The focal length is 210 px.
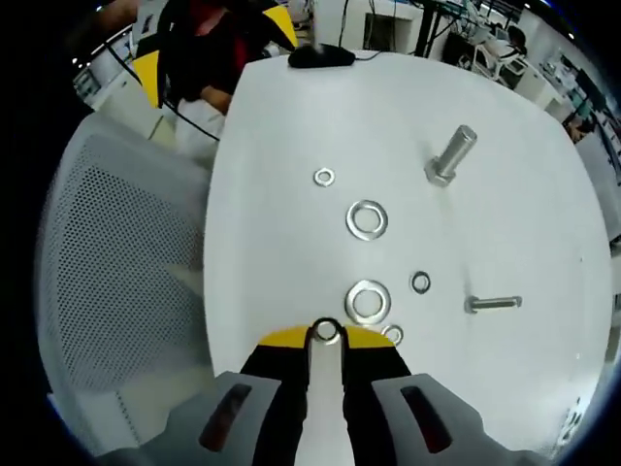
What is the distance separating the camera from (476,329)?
0.130 metres

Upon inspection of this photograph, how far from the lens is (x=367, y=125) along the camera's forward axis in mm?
201

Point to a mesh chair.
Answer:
(117, 273)

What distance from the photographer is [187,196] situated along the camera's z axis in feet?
0.587

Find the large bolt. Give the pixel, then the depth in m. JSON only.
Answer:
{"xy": [451, 156], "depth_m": 0.140}

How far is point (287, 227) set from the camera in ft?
0.558

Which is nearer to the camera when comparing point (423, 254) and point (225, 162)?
point (423, 254)

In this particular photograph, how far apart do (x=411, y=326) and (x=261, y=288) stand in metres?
0.123

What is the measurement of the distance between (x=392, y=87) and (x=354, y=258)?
25.7cm

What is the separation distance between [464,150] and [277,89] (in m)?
0.249

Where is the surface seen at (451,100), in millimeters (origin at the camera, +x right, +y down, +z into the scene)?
(214, -219, 222)

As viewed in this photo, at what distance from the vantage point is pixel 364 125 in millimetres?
201

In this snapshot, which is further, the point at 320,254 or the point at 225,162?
the point at 225,162

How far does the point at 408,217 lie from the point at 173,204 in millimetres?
221

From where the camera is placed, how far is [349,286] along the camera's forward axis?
0.500ft

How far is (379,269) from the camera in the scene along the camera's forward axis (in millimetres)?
155

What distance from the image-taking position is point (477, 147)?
0.625 ft

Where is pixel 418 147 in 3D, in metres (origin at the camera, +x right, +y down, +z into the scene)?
(0.110, -0.098, 0.190)

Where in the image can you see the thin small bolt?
(494, 304)

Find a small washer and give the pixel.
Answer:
(327, 333)

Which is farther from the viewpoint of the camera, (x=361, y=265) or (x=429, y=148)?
(x=429, y=148)
